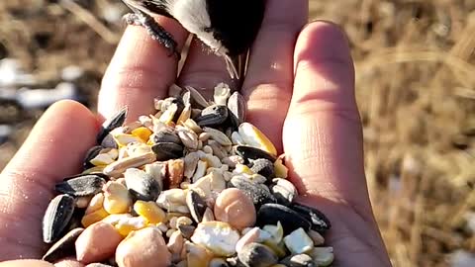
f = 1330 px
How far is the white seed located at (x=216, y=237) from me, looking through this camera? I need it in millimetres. 273 millimetres
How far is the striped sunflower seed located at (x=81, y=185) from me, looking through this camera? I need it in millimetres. 291 millimetres
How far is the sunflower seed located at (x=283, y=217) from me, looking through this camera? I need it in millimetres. 281 millimetres
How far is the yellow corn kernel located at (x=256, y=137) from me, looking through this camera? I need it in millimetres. 305 millimetres
